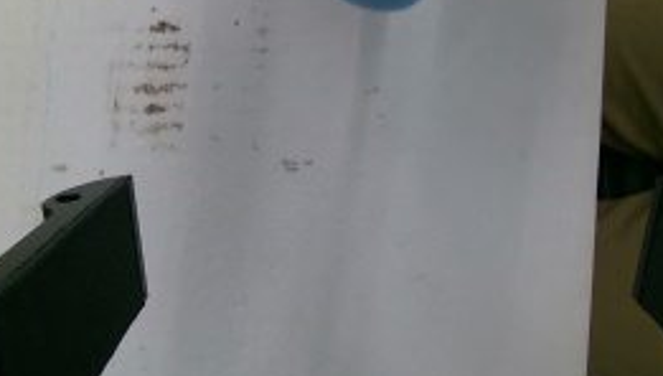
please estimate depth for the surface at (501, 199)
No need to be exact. 29 centimeters
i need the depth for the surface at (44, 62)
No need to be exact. 31 centimeters
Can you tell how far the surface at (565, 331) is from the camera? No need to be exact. 29 centimeters
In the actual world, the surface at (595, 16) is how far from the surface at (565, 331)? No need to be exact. 17 centimeters
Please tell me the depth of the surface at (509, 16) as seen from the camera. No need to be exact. 30 centimeters
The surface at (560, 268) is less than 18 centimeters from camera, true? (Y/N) N
